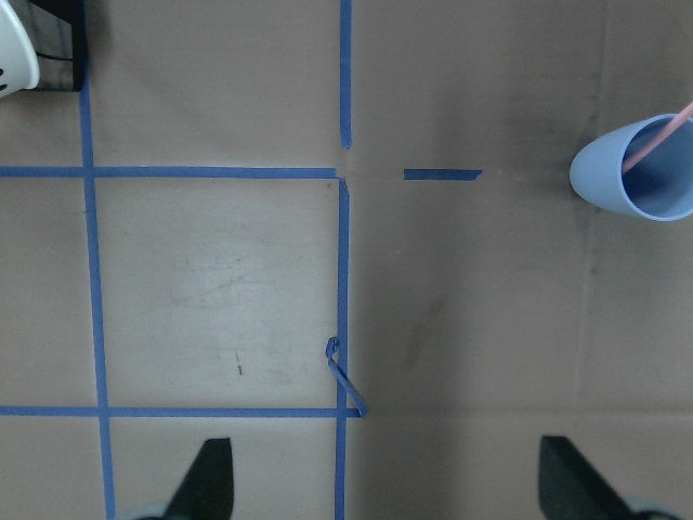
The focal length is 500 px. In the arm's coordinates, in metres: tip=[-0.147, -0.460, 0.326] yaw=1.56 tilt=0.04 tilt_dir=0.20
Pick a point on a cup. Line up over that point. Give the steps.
Cup: at (655, 192)
Going straight down, the gripper lands at: (359, 271)
Offset right in the image ≈ 0.253 m
Offset up in the image ≈ 0.074 m
Image right, in the arm's axes = (cos(yaw), sin(yaw)) = (cos(1.56), sin(1.56)) = (0.011, 1.000)
Image up, in the arm's axes = (-sin(yaw), cos(yaw)) = (-1.000, 0.011)
Move = offset right × image right + offset up × image up = 0.253 × (0.011, 1.000) + 0.074 × (-1.000, 0.011) = (-0.071, 0.254) m
Target = tip + move = (-0.147, -0.460) + (-0.071, 0.254) = (-0.218, -0.206) m
Distance to move = √((-0.071)² + 0.254²) = 0.264 m
Lined up before the move (within 0.02 m)? 0.264 ≥ 0.02, so no
